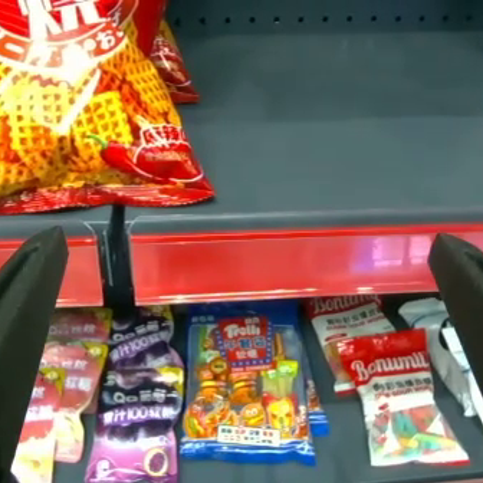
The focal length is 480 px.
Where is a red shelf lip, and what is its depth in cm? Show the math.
Pixel: (253, 265)
Opposite edges: (403, 226), (406, 292)
Apparent size = sqrt((406 - 403)^2 + (292 - 226)^2) = 66 px
Real size ≈ 3.8 cm
Distance from the camera = focal length * real size / apparent size = 480 * 3.8 / 66 = 27.6 cm
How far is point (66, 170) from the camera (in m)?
0.25
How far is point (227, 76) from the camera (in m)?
0.40
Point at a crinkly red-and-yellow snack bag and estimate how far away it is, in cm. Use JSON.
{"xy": [75, 143], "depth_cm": 23.9}
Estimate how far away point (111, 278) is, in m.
0.27
